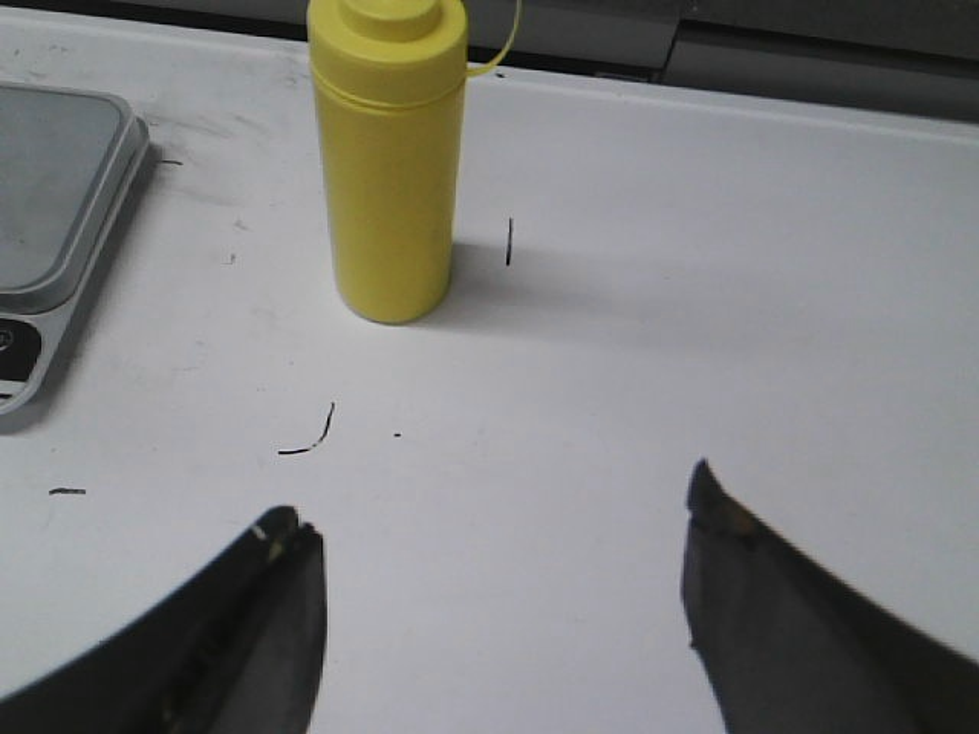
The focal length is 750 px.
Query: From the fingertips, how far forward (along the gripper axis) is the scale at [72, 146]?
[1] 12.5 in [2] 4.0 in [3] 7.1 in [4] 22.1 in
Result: 1
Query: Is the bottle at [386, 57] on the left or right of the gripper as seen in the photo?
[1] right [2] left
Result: 2
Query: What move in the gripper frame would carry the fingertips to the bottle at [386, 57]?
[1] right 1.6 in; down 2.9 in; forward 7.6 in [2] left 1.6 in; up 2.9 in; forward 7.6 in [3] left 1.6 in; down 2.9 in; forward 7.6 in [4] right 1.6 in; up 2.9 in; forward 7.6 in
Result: 2
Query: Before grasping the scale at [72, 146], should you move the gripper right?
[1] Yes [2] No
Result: 2
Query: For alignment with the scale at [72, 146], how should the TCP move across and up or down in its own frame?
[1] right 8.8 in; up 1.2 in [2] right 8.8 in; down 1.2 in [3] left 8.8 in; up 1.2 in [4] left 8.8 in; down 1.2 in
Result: 3
